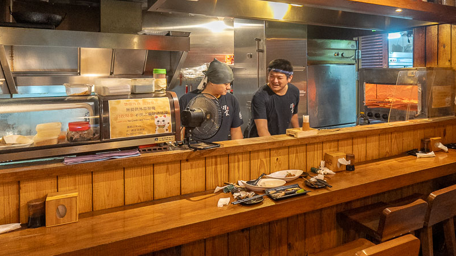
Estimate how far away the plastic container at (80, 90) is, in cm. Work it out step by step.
Edge pixels: (64, 86), (93, 86)
Physical size: about 19.3 cm
Size in pixels = 93 - 64 = 29 px
Focal length: about 310 px
Depth = focal length * physical size / size in pixels = 310 * 19.3 / 29 = 206.3 cm
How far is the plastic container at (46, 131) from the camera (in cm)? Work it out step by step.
Edge pixels: (35, 129), (61, 126)
Physical size: about 14.9 cm
Size in pixels = sqrt((61 - 35)^2 + (129 - 126)^2) = 26 px
Depth = focal length * physical size / size in pixels = 310 * 14.9 / 26 = 177.7 cm
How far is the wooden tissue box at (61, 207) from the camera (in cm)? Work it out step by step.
Edge pixels: (59, 192), (59, 225)
Physical size: about 17.2 cm
Size in pixels = 225 - 192 = 33 px
Depth = focal length * physical size / size in pixels = 310 * 17.2 / 33 = 161.6 cm
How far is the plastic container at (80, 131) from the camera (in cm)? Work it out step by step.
Edge pixels: (66, 132), (94, 132)
Physical size: about 16.0 cm
Size in pixels = 94 - 66 = 28 px
Depth = focal length * physical size / size in pixels = 310 * 16.0 / 28 = 177.1 cm
